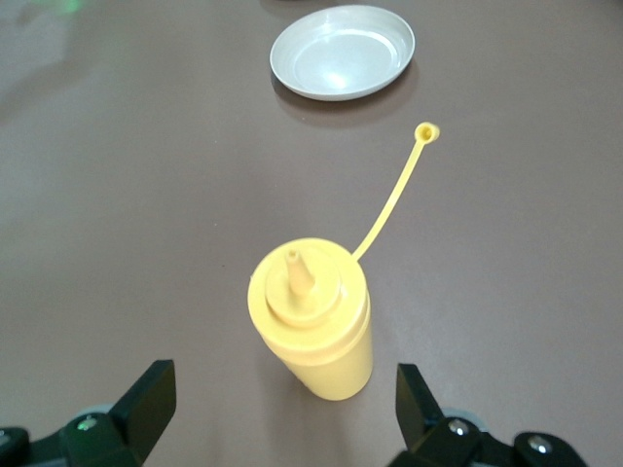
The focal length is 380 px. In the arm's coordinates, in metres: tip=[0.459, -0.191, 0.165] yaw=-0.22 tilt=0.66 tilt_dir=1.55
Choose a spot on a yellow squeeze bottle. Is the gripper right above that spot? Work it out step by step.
Yellow squeeze bottle: at (314, 316)
Going straight down, the gripper lands at: (332, 409)
Error right in the image ~ 0.012 m (as if seen from straight overhead; perspective puts the point's pixel left of the landing spot)
Error up in the image ~ 0.023 m
Image right, in the arm's axes = (cos(yaw), sin(yaw)) = (cos(-0.22), sin(-0.22)) = (0.976, -0.218)
Image up, in the arm's axes = (-sin(yaw), cos(yaw)) = (0.218, 0.976)
Move = error right * image right + error up * image up = 0.012 * (0.976, -0.218) + 0.023 * (0.218, 0.976) = (0.017, 0.020) m
Goal = tip + move = (0.459, -0.191) + (0.017, 0.020) = (0.476, -0.171) m
Length of the move = sqrt(0.017**2 + 0.020**2) = 0.026 m
Lined up (within 0.02 m)? 0.026 >= 0.02, so no
